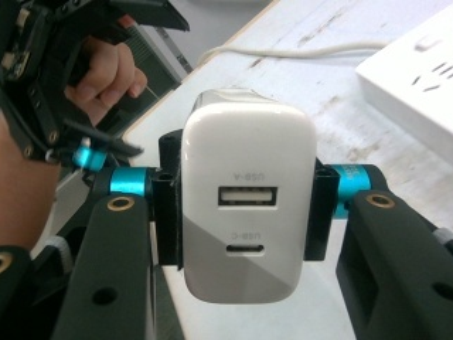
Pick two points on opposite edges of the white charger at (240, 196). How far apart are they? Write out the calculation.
Actual size ≈ 3.4 cm
Opposite edges: (181, 196), (310, 196)
Size in the image = 310 - 181 = 129 px
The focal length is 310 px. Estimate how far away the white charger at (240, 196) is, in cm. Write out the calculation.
Depth = focal length · actual size / size in the image = 310 · 3.4 / 129 = 8.2 cm
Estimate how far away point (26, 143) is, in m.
0.181
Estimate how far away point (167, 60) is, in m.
1.860
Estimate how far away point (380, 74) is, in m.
0.219
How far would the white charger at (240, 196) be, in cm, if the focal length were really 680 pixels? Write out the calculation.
Depth = focal length · actual size / size in the image = 680 · 3.4 / 129 = 17.9 cm
